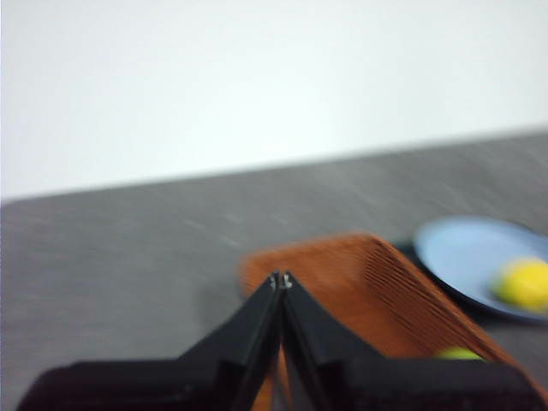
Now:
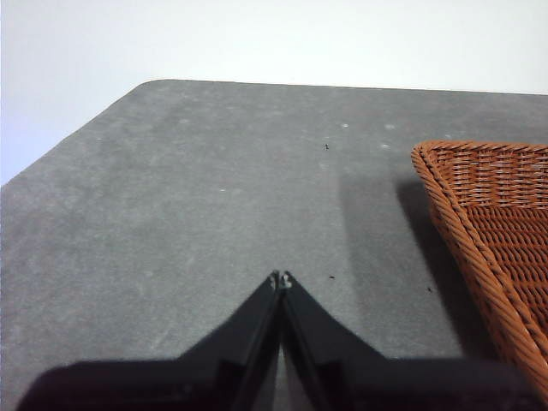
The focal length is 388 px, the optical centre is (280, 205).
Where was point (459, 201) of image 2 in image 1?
hidden
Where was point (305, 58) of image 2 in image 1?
[148, 158]
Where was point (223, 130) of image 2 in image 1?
[78, 257]
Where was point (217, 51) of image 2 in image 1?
[58, 167]
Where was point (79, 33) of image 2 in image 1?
out of view
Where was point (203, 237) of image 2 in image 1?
hidden
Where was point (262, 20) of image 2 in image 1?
[98, 134]
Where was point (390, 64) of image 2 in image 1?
[225, 150]
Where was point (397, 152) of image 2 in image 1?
[238, 245]
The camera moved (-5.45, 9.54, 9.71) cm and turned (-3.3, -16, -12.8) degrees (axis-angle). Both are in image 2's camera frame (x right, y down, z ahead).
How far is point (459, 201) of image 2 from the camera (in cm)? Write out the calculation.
In image 1: hidden, so can't triangulate
Depth by eye ≈ 37.5 cm
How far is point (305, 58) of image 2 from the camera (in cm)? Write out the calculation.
In image 1: (148, 158)
Lens distortion: small
Without the rotation = (148, 158) rotated by (3.3, 16, 12.8) degrees = (275, 123)
Shift in y = 123 - 58 = 65 px
Pixels from centre = 123 - 205 = -82 px
Depth = (focal length × move down - pixels from centre × move ahead) / shift = (388 × 9.54 - (-82) × 9.71) / 65 = (3701.52 - (-796.22)) / 65 = 4497.74 / 65 = 69.2 cm
